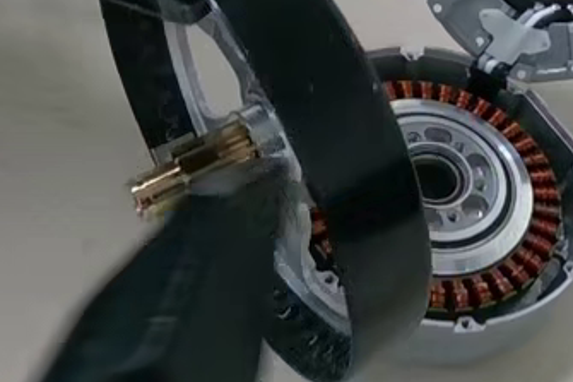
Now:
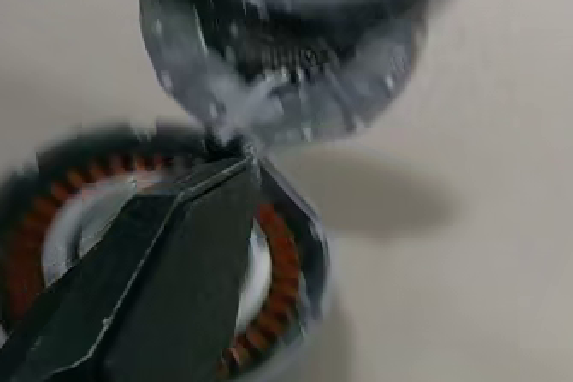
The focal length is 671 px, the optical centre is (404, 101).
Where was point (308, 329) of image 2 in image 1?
[571, 267]
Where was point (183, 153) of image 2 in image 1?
[449, 82]
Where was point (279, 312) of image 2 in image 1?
[540, 248]
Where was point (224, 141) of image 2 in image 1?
[489, 71]
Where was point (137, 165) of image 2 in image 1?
[406, 92]
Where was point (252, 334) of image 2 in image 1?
[515, 265]
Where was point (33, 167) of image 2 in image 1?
hidden
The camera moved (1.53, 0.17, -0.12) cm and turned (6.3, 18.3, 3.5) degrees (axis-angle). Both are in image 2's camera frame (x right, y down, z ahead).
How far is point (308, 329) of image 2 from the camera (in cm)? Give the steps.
Match in image 1: (571, 267)
Lens distortion: small
Without the rotation = (571, 267) rotated by (-6.3, -18.3, -3.5) degrees = (367, 338)
Disparity in x = 367 − 308 = 59 px
Pixels from centre = 367 − 404 = -37 px
Depth = (focal length × move right − pixels from centre × move ahead) / disparity = (671 × 1.53 − (-37) × (-0.12)) / 59 = (1026.63 − 4.44) / 59 = 1022.19 / 59 = 17.3 cm
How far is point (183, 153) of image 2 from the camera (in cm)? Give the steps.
Match in image 1: (449, 82)
Lens distortion: small
Without the rotation = (449, 82) rotated by (-6.3, -18.3, -3.5) degrees = (232, 161)
Disparity in x = 232 − 183 = 49 px
Pixels from centre = 232 − 404 = -172 px
Depth = (focal length × move right − pixels from centre × move ahead) / disparity = (671 × 1.53 − (-172) × (-0.12)) / 49 = (1026.63 − 20.64) / 49 = 1005.99 / 49 = 20.5 cm
